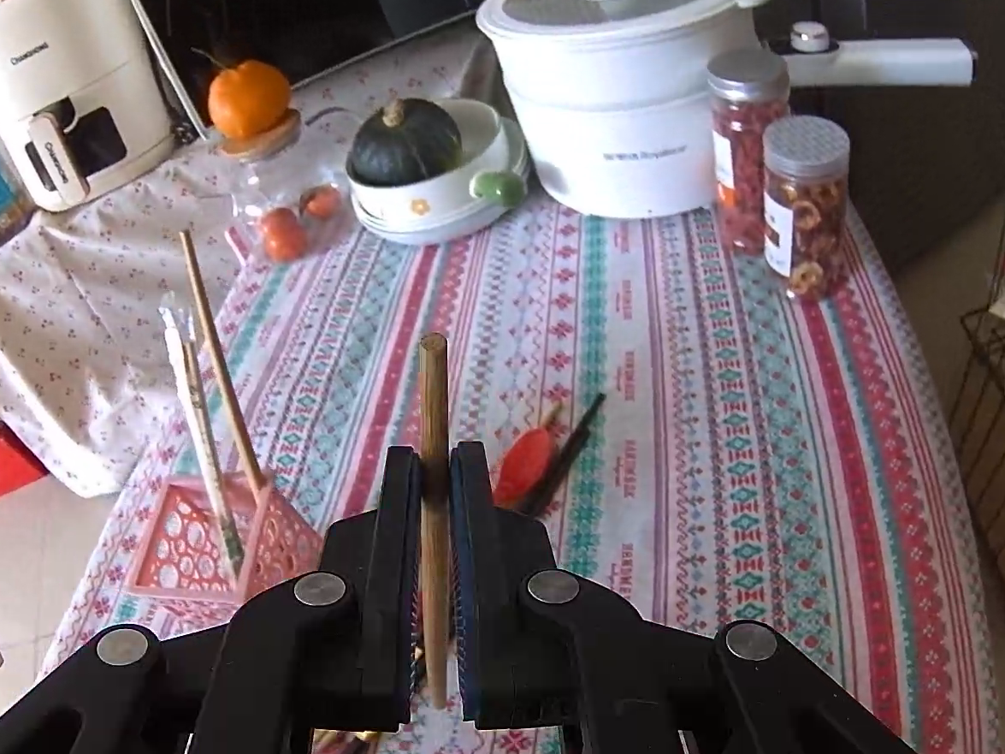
If this photo were flipped vertically, which side of the air fryer would the green squash appear on, left or right? Right
As the camera sees it, on which side, left or right, is the air fryer free to be touched without a sideways swipe also catching the green squash? Left
